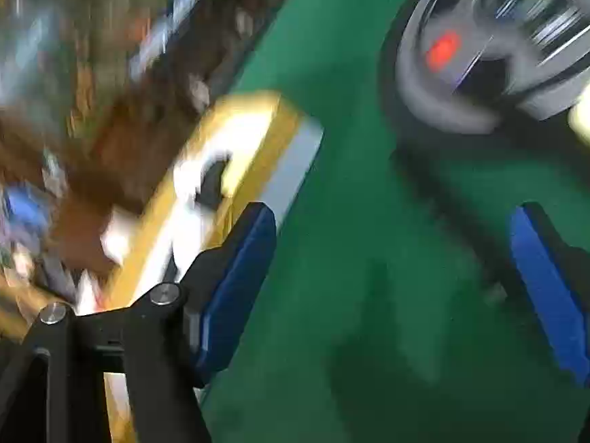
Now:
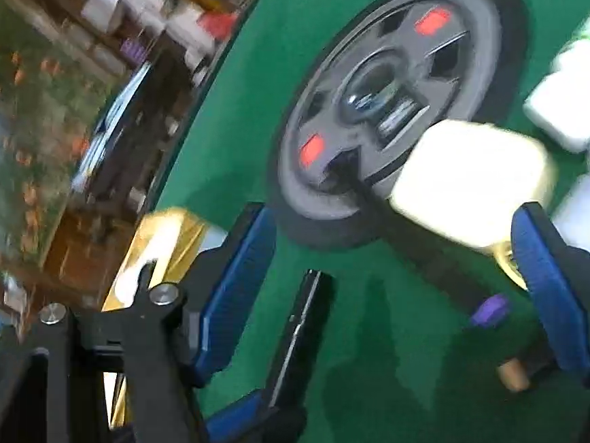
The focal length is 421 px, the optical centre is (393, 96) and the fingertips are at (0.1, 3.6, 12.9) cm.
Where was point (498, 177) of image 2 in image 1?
out of view
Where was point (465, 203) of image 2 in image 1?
out of view
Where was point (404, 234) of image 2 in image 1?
[574, 159]
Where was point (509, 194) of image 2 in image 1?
out of view
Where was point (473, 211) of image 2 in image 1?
out of view
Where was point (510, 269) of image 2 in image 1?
out of view
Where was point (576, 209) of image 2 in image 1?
out of view
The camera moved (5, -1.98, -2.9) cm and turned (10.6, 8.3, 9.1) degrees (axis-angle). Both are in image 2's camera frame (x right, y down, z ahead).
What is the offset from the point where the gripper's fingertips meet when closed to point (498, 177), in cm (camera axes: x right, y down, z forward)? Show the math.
Same point in image 1: out of view, so can't triangulate
Estimated depth ≈ 15.4 cm
Right of the camera ≈ 4.0 cm
Down from the camera ≈ 3.1 cm
From the fingertips = (right, down, depth) − fingertips = (4.0, 3.1, 15.4) − (0.1, 3.6, 12.9) = (3.9, -0.5, 2.5) cm
Between the fingers? no
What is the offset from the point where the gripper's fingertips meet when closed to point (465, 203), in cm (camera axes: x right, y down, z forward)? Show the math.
Same point in image 1: out of view, so can't triangulate
Estimated depth ≈ 15.8 cm
Right of the camera = (x − centre x) × depth / focal length = (465 − 393) × 15.8 / 421 = 2.7 cm
Down from the camera = (y − centre y) × depth / focal length = (203 − 96) × 15.8 / 421 = 4.0 cm
From the fingertips = (right, down, depth) − fingertips = (2.7, 4.0, 15.8) − (0.1, 3.6, 12.9) = (2.6, 0.4, 2.9) cm
Between the fingers? no
